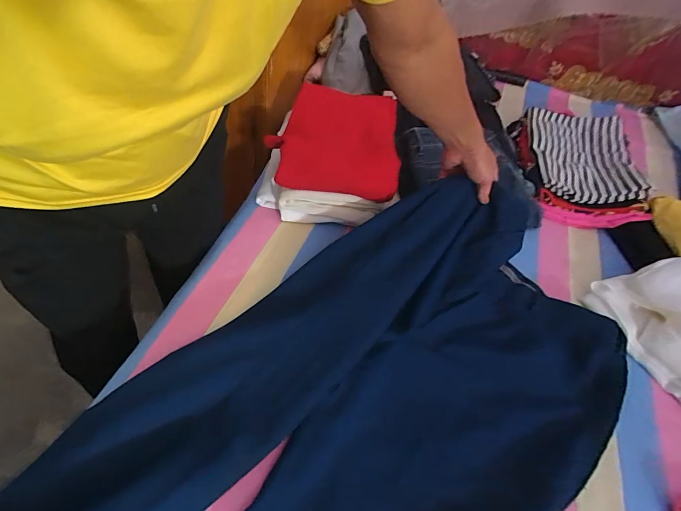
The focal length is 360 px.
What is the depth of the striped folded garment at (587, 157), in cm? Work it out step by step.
Opposite edges: (541, 187), (651, 187)
Physical span ≈ 22.9 cm
Span in the image = 651 - 541 = 110 px
Depth = focal length · physical span / span in the image = 360 · 22.9 / 110 = 74.9 cm
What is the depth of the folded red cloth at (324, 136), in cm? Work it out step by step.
Opposite edges: (264, 143), (395, 143)
Physical span ≈ 22.9 cm
Span in the image = 395 - 264 = 131 px
Depth = focal length · physical span / span in the image = 360 · 22.9 / 131 = 62.9 cm
